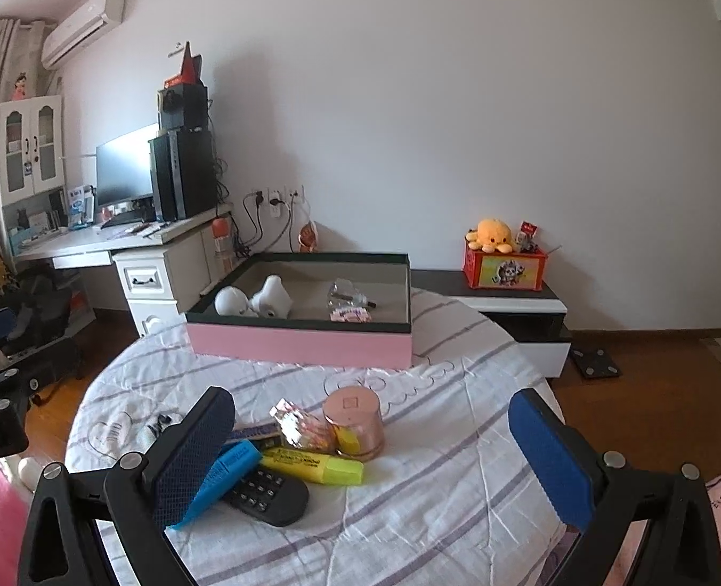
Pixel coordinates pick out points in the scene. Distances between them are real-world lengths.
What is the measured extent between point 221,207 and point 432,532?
149.1 centimetres

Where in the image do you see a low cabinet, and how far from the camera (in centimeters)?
(509, 300), 115.7 centimeters

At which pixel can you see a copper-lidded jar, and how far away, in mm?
(353, 422), 229 mm

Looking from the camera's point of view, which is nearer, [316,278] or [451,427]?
[451,427]

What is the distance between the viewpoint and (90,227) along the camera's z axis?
143.7 centimetres

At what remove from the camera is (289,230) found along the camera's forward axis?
4.779 feet

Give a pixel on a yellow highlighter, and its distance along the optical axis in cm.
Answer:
(311, 465), 22.7 cm

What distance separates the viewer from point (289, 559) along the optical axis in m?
0.160

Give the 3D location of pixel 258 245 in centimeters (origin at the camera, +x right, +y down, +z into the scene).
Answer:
(-48.2, -22.6, 149.7)

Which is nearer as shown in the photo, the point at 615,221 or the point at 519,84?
the point at 519,84

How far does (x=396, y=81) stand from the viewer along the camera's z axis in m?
1.149

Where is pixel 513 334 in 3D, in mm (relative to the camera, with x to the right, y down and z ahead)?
(588, 157, 1159)

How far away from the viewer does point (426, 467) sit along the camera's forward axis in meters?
0.232

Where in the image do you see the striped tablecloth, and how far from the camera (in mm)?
(428, 519), 188 mm

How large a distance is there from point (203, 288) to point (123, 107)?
123.3 centimetres

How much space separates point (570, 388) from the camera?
1.215 metres

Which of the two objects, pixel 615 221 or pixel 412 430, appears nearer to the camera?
pixel 412 430

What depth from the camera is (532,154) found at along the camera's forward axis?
1193mm

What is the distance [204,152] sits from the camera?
1.210m

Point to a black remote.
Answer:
(264, 501)

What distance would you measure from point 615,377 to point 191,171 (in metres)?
2.145

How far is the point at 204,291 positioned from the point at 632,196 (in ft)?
6.718
